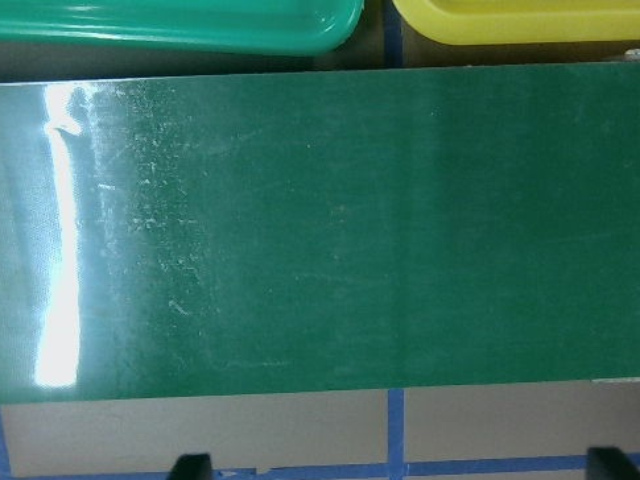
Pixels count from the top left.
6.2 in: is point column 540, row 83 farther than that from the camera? Yes
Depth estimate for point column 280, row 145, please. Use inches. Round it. 11
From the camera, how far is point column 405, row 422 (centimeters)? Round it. 38
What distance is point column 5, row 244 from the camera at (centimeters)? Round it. 29
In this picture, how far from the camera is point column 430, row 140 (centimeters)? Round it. 27
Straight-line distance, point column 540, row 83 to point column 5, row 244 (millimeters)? 250
